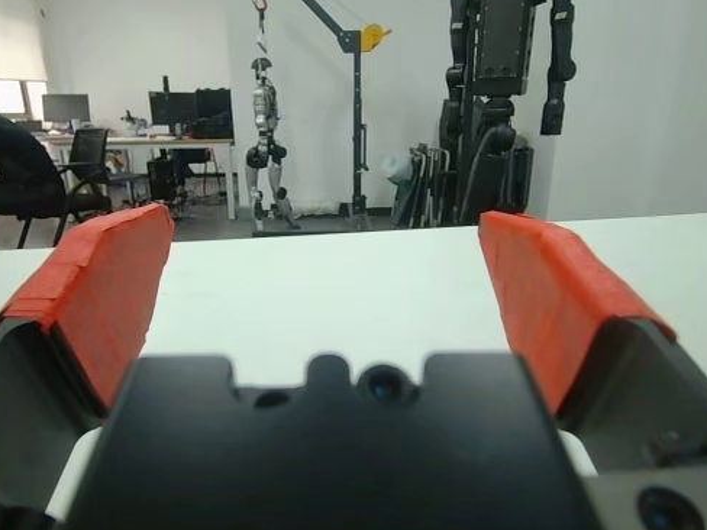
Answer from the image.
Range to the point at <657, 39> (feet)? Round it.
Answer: Approximately 8 ft
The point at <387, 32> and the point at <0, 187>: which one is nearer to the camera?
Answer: The point at <0, 187>
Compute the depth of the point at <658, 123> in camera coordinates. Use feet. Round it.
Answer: Approximately 8 ft
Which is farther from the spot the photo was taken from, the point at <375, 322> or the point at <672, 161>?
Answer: The point at <672, 161>
